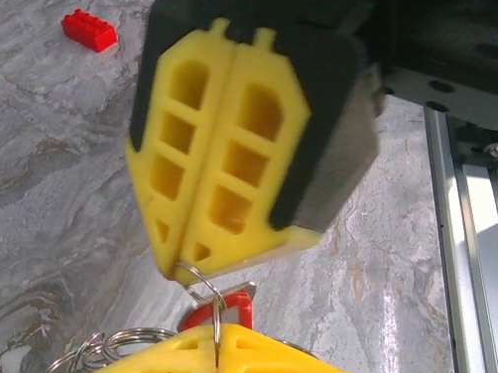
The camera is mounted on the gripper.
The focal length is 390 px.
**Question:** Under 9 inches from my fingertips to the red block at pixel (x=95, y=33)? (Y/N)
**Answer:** N.

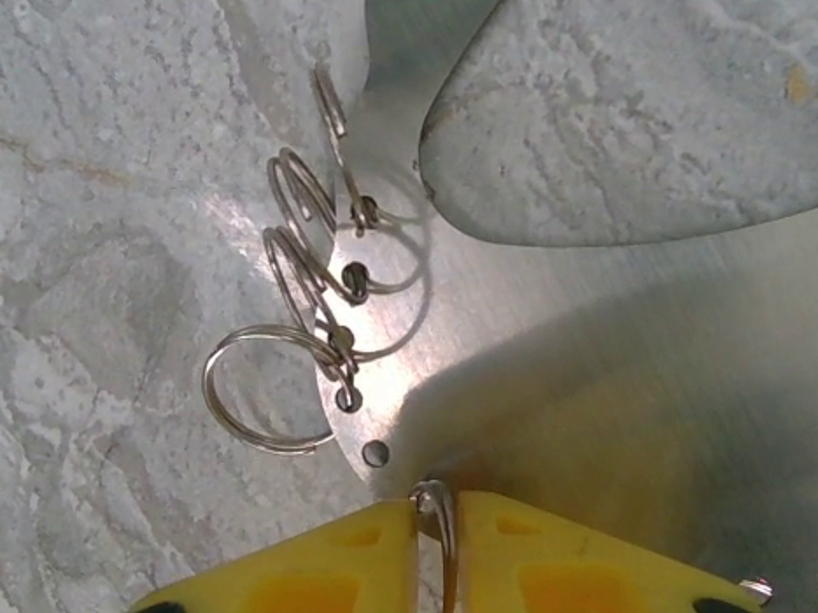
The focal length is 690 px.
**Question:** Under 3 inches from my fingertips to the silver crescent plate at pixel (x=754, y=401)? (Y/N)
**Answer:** Y.

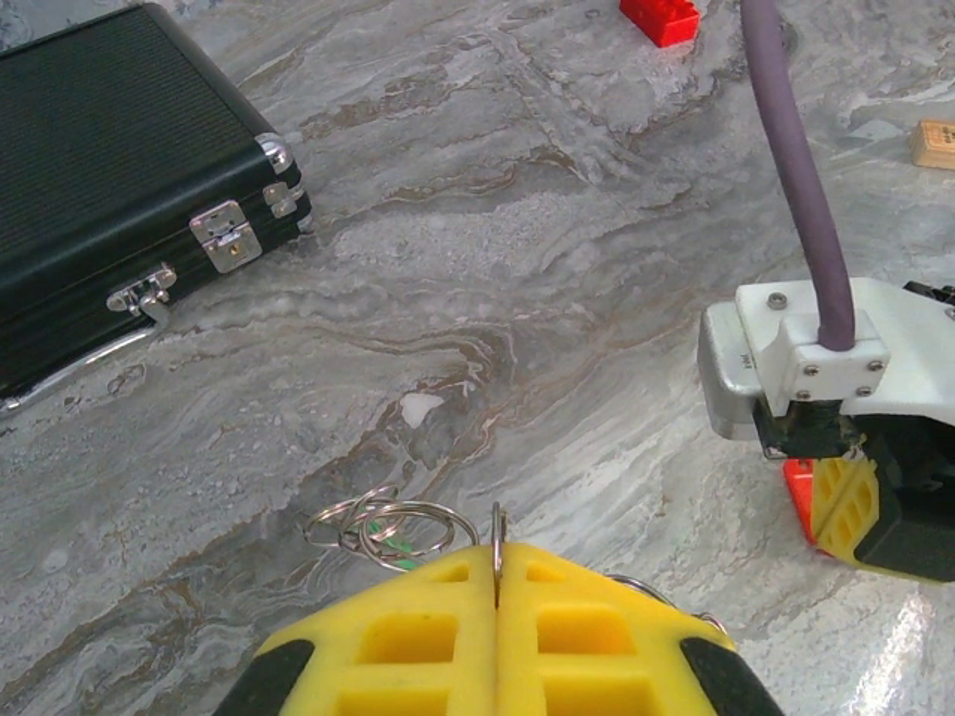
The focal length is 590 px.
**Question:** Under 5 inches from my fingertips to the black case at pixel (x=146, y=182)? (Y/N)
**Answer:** N.

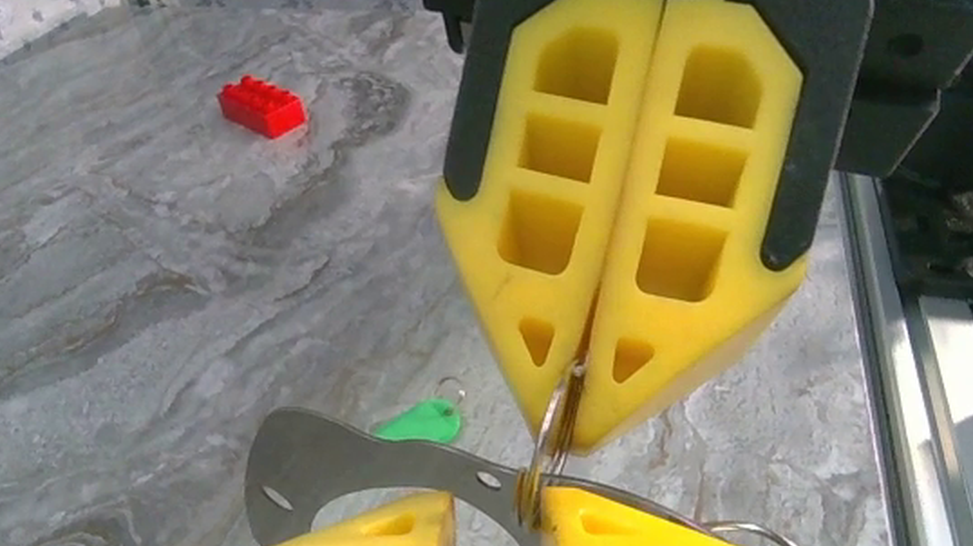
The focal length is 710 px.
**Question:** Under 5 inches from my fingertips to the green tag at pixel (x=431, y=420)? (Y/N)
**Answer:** N.

